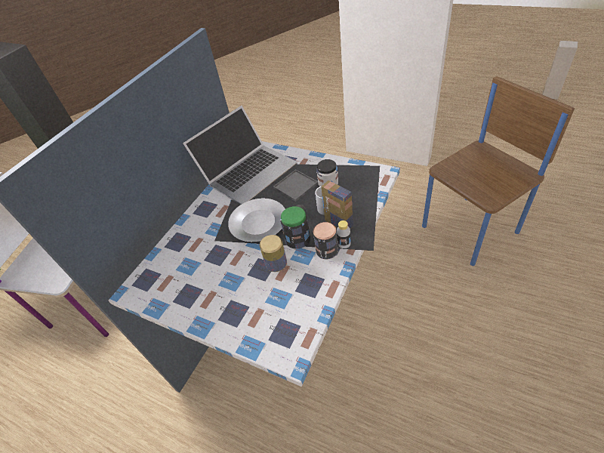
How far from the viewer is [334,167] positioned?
1.515 metres

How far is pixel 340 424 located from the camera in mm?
1833

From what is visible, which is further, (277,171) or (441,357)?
(441,357)

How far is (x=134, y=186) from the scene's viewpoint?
142.8 cm

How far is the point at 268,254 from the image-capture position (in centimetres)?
126.9

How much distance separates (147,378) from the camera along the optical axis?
2.093 metres

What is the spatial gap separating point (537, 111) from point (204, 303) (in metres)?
1.777

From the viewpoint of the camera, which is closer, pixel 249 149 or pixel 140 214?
pixel 140 214

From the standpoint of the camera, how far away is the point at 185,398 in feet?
6.563

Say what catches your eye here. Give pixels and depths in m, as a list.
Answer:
- jar (327, 171): 1.509 m
- tray (295, 185): 1.613 m
- plate (256, 220): 1.507 m

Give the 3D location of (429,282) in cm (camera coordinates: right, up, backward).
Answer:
(72.0, -31.6, -227.6)

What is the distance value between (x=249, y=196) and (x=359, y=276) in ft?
3.371

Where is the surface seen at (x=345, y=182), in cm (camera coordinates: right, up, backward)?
(17.1, 17.4, -159.4)

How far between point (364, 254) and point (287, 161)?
38.66 inches

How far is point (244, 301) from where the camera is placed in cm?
127.6

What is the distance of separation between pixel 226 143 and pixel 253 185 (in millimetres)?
231

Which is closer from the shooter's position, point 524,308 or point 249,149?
point 249,149

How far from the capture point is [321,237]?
1271 mm
